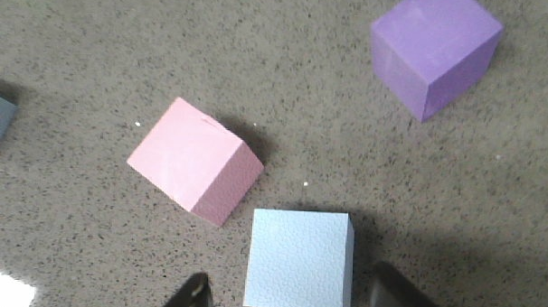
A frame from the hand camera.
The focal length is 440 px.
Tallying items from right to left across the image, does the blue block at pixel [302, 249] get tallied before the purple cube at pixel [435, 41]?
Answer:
no
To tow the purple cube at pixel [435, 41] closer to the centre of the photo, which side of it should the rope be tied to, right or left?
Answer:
left
